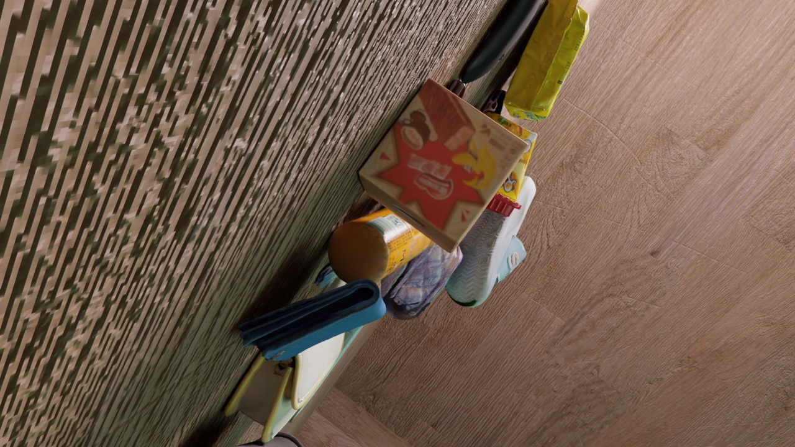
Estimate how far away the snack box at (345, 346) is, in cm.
83.3
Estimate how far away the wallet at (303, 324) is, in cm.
46.1
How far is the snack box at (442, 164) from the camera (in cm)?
45.8
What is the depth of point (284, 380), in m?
0.581
